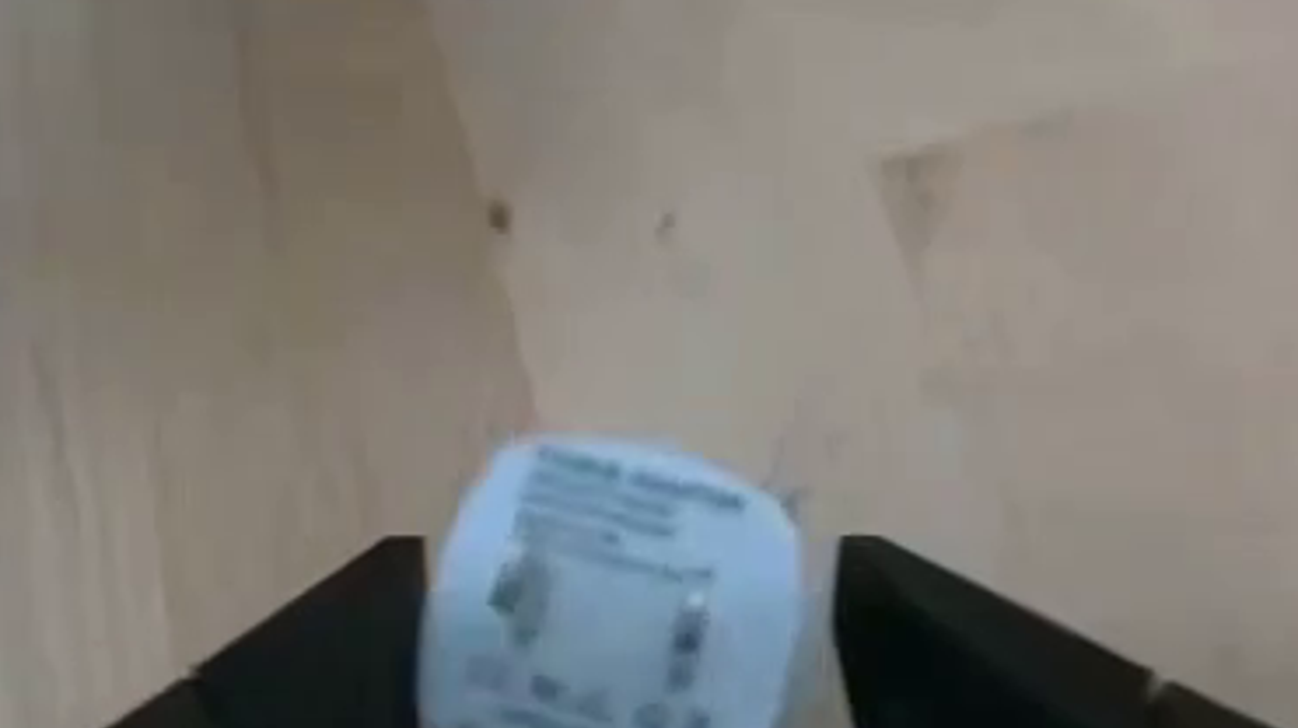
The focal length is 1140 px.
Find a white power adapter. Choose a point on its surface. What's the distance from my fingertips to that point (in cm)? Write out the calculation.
Where the fingertips would meet: at (631, 582), depth ≈ 10.9 cm
White power adapter: at (621, 607), depth ≈ 8.8 cm
Forward = object depth - fingertip depth = 8.8 - 10.9 = -2.1 cm
Right of the fingertips ≈ -0.3 cm
Down from the fingertips ≈ -0.2 cm
Distance = √(forward² + right² + down²) = √((-2.1)² + (-0.3)² + (-0.2)²) = 2.1 cm
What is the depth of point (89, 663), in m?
0.127
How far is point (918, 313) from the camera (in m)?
0.131
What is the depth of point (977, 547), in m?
0.121
